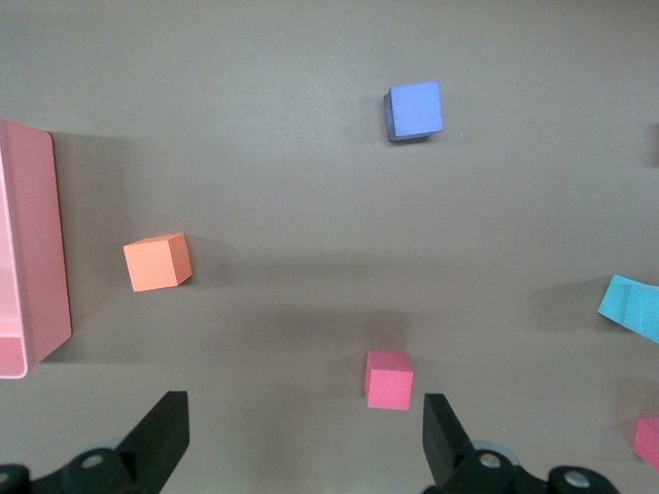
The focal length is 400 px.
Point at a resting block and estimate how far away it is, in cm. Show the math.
Position in the image: (389, 375)
Edge pixels: (386, 407), (391, 353)
Size in the image = sqrt((391 - 386)^2 + (407 - 353)^2) = 54 px
Actual size ≈ 7.7 cm
Depth = focal length * actual size / size in the image = 400 * 7.7 / 54 = 57.0 cm
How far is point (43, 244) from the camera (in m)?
0.53
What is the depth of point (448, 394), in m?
0.62
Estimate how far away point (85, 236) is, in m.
0.57
